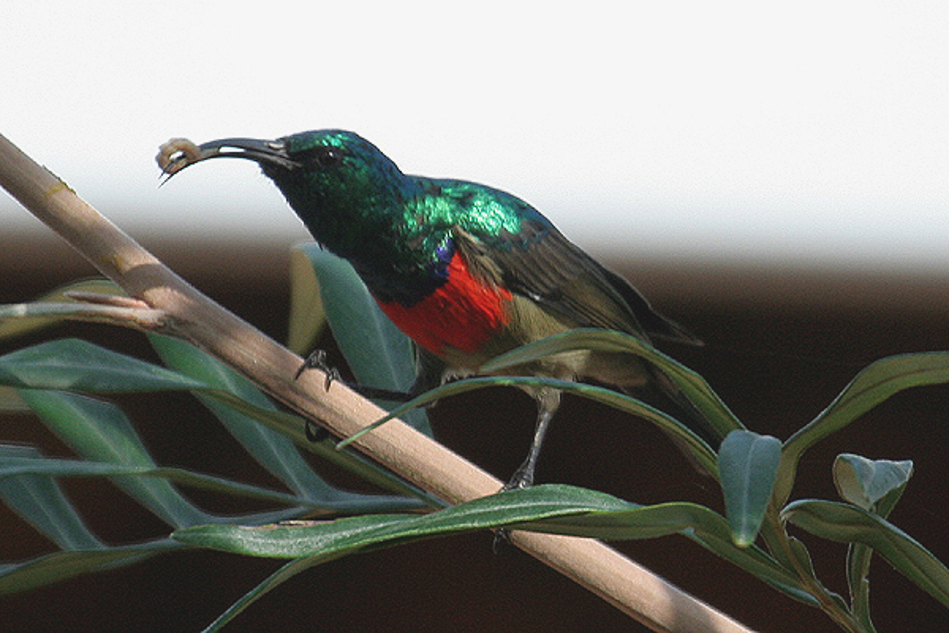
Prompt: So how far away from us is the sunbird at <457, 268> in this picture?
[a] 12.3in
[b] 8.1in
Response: [a]

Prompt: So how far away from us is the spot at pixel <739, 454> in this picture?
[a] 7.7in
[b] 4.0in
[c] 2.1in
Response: [a]

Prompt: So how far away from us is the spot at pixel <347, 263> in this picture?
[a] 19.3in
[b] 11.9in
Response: [b]

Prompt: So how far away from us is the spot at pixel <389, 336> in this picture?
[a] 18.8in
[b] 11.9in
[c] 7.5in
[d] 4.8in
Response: [b]

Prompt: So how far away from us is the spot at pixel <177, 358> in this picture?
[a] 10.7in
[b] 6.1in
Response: [a]

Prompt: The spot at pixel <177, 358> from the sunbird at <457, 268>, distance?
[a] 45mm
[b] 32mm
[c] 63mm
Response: [c]

